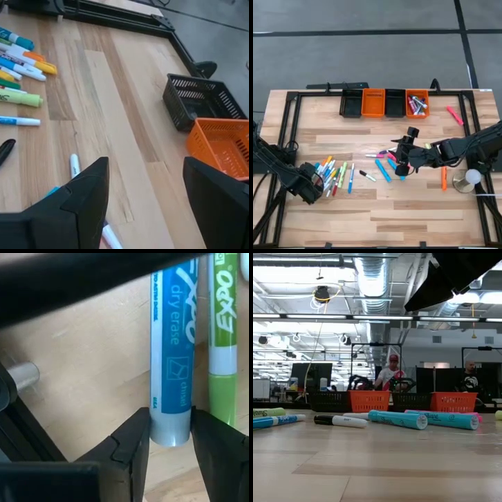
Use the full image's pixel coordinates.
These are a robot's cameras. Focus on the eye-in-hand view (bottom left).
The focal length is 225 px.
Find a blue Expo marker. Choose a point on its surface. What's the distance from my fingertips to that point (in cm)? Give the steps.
Where the fingertips would meet: pixel (173, 418), depth ≈ 11.0 cm
Blue Expo marker: pixel (171, 335), depth ≈ 8.3 cm
Forward = object depth - fingertip depth = 8.3 - 11.0 = -2.7 cm
Right of the fingertips ≈ -0.3 cm
Down from the fingertips ≈ -3.5 cm
Distance = √(forward² + right² + down²) = √((-2.7)² + (-0.3)² + (-3.5)²) = 4.4 cm
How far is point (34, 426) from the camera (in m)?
0.126
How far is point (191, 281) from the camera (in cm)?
8.0
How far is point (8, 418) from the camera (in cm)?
11.4
